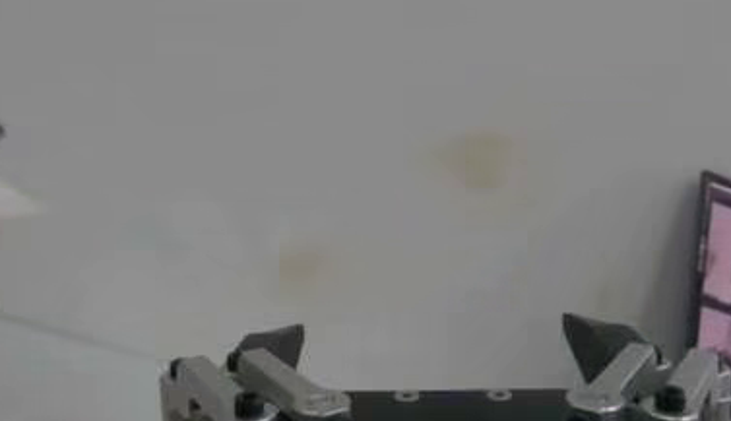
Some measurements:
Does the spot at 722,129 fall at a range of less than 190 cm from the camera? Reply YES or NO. YES.
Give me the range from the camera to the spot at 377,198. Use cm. 73.3 cm.
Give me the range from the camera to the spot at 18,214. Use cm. 36.8 cm.
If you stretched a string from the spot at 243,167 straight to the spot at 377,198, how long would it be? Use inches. 6.0 in.
